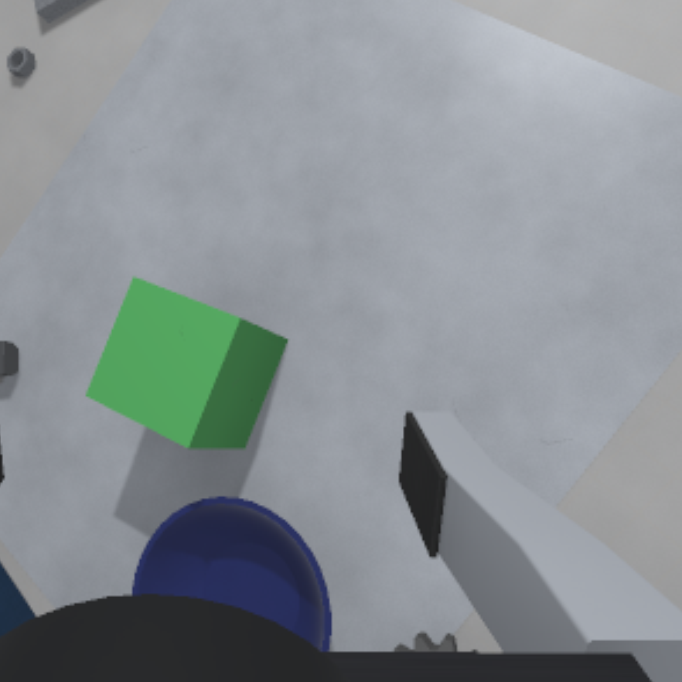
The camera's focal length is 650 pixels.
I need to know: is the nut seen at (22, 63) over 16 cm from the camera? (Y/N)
Y

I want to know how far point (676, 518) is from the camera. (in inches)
about 10.5 in

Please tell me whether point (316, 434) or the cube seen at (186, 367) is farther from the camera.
point (316, 434)

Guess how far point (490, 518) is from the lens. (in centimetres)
about 12.4 cm

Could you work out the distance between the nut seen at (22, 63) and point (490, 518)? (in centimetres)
about 40.8 cm

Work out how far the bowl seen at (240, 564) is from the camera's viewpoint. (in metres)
about 0.305 m

